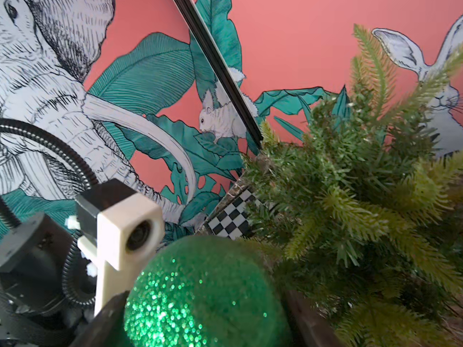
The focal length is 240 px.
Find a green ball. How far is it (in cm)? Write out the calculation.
Location: (204, 314)
Edge pixels: (126, 304), (281, 304)
Apparent span = 281 - 126 = 155 px
Actual span ≈ 4.6 cm
Distance from the camera = focal length · actual span / apparent span = 240 · 4.6 / 155 = 7.1 cm
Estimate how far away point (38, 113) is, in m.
0.58
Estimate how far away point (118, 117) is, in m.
0.68
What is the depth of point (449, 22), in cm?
37.9
